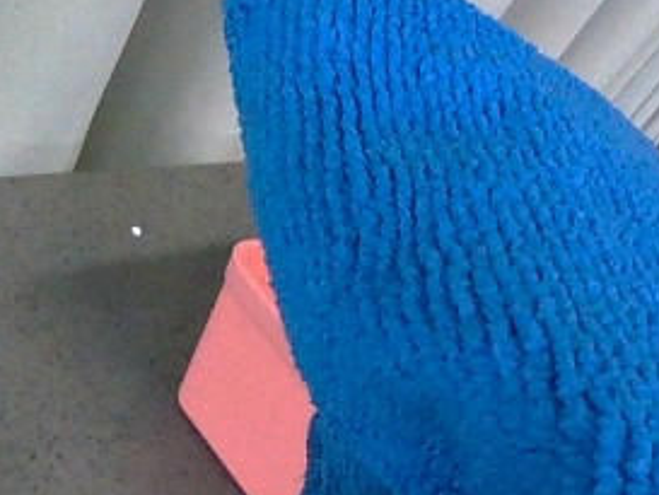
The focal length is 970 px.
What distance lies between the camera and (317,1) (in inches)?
4.92

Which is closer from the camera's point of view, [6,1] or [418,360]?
[418,360]

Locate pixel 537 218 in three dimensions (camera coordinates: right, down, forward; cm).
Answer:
(2.1, -0.3, 9.7)

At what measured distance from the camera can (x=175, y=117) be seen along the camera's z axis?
65.6 cm

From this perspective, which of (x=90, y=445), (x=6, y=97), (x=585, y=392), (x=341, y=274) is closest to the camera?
(x=585, y=392)

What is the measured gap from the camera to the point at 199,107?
0.659m

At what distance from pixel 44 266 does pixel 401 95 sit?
46.9 cm

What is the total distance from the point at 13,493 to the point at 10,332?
3.86 inches

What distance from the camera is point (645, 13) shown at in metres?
0.857

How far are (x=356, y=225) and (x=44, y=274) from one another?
475 mm

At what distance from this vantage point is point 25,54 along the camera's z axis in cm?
52.5

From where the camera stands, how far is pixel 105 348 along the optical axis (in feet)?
1.731

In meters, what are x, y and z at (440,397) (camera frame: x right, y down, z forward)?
(0.010, 0.014, 0.087)

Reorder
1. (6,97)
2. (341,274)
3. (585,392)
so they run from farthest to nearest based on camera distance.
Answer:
1. (6,97)
2. (341,274)
3. (585,392)

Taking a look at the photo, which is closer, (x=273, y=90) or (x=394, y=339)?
(x=394, y=339)

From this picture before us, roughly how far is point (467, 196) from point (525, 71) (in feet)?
0.090

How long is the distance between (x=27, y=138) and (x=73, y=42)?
0.074m

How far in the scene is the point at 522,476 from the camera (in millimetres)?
76

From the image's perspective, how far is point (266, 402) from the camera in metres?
0.458

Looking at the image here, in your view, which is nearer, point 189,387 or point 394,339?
point 394,339

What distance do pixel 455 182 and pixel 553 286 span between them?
0.019 m

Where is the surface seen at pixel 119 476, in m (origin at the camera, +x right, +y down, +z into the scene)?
(-0.097, 0.109, 0.467)

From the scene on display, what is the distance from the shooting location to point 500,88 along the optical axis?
116mm
